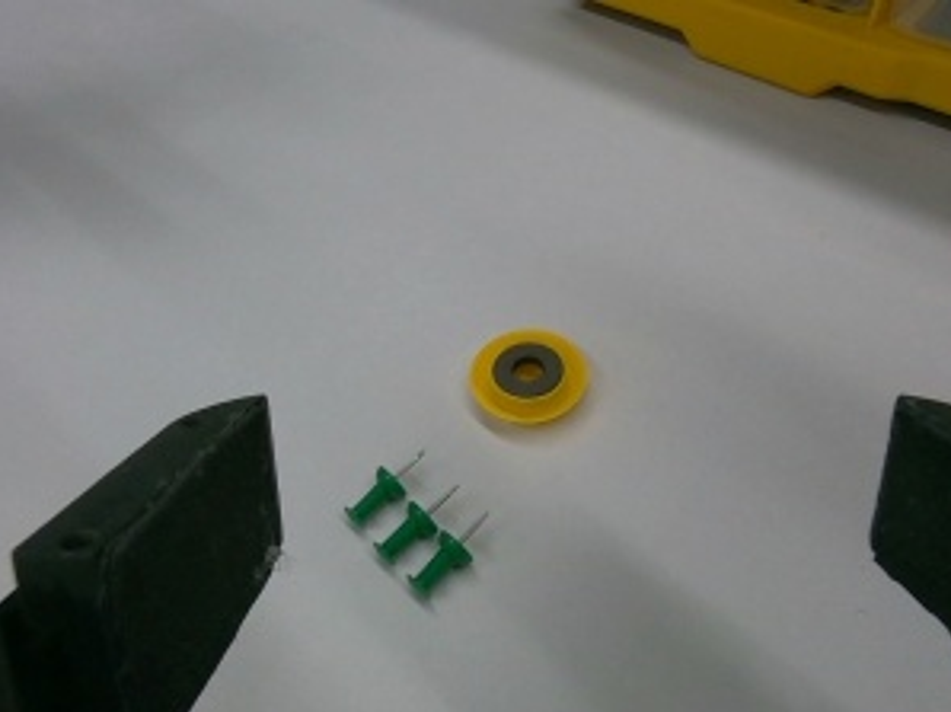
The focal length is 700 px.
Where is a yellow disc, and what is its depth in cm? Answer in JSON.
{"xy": [531, 368], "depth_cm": 17.5}
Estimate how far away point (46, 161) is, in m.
0.257
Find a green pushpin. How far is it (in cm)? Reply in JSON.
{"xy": [451, 560], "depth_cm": 14.7}
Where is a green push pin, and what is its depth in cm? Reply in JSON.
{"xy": [384, 493], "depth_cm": 15.7}
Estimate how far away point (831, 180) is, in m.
0.219
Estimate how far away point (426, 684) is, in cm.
13.4
